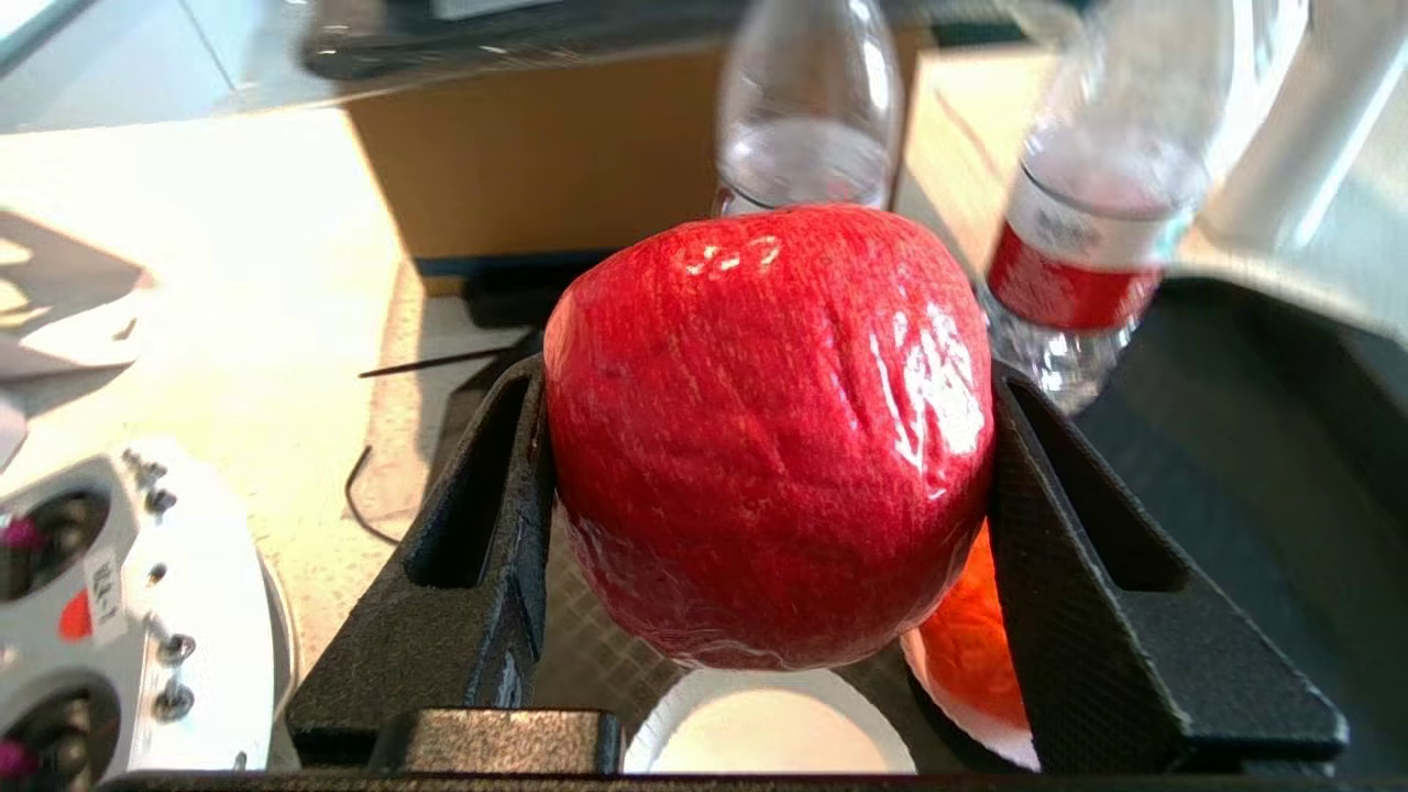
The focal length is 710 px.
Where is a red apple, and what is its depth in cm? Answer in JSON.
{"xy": [770, 430], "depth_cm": 8.3}
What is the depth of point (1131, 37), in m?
0.220
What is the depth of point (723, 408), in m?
0.085
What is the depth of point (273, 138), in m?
0.532
